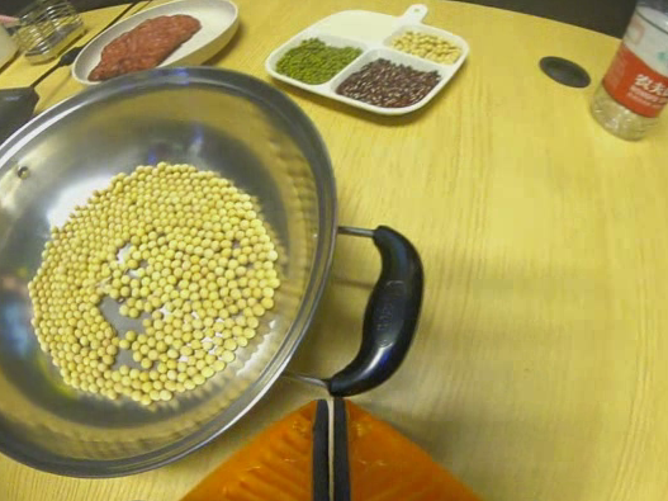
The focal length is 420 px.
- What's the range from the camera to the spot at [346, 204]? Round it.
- about 26 cm
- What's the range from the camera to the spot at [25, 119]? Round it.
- about 32 cm
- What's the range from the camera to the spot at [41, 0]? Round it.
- about 40 cm
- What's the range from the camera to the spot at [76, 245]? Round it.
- about 25 cm
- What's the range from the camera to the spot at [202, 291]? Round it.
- about 22 cm
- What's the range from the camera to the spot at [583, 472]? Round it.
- about 16 cm
